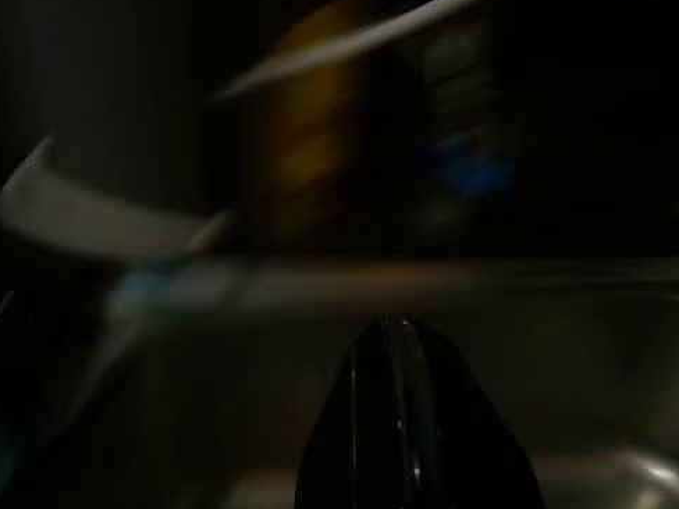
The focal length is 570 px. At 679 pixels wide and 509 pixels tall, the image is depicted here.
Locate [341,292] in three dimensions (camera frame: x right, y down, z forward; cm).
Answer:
(0.1, 2.4, 35.6)

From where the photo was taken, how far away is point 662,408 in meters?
0.427

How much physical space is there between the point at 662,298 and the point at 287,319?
0.261 m

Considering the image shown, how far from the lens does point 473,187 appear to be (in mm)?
398

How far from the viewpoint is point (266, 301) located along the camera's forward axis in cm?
35.1

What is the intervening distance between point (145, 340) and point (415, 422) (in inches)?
11.40

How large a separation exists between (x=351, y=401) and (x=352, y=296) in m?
0.275

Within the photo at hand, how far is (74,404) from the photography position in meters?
0.287

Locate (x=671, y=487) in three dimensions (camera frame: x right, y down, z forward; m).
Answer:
(0.264, 0.185, 0.439)

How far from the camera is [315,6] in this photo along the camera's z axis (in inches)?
13.44

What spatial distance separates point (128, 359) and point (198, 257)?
0.074 meters

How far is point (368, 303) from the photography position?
0.358 metres

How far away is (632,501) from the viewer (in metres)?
0.433

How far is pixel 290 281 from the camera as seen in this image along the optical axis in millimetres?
359

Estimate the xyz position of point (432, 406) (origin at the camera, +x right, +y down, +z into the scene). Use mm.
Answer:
(13, 21, 79)

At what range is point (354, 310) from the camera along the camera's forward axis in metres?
0.356

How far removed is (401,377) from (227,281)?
0.284 metres

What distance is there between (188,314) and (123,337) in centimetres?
3.9
